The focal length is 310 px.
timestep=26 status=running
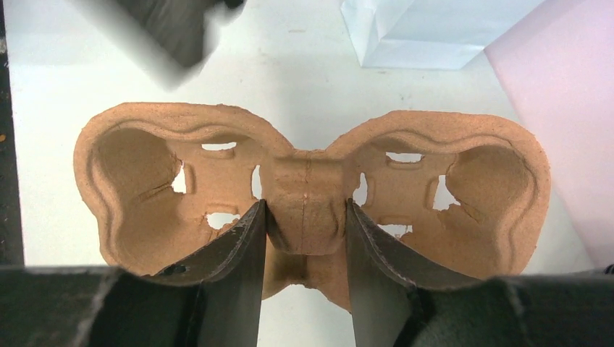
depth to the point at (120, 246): 15.6 centimetres
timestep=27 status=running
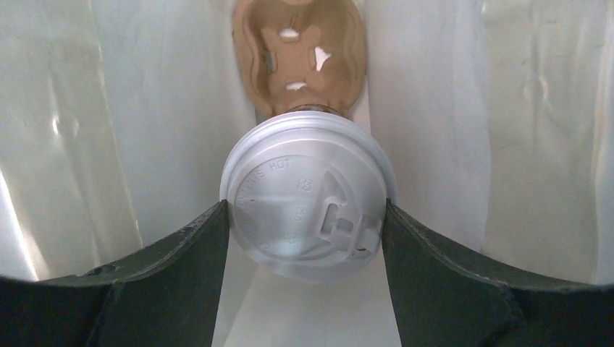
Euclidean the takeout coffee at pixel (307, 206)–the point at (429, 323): 7.3 centimetres
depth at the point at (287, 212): 14.9 centimetres
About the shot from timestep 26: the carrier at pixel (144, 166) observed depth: 15.7 centimetres
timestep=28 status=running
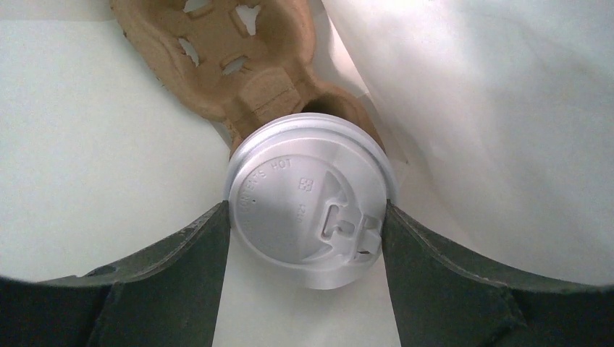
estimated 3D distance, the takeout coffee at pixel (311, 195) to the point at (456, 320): 8.0 centimetres
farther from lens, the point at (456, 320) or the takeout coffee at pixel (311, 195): the takeout coffee at pixel (311, 195)
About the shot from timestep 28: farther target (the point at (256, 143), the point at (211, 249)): the point at (256, 143)
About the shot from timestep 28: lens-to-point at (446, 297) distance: 7.8 centimetres
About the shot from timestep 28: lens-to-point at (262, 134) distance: 13.8 centimetres
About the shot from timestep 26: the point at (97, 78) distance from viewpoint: 31.6 centimetres
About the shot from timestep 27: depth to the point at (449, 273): 7.7 centimetres
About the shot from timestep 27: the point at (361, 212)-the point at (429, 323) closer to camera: the point at (429, 323)
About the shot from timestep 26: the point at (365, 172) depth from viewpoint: 16.2 centimetres
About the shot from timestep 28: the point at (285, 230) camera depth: 14.9 centimetres
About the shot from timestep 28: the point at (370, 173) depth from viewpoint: 13.6 centimetres
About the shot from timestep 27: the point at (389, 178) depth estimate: 14.8 centimetres
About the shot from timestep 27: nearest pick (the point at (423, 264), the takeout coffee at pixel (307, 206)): the point at (423, 264)
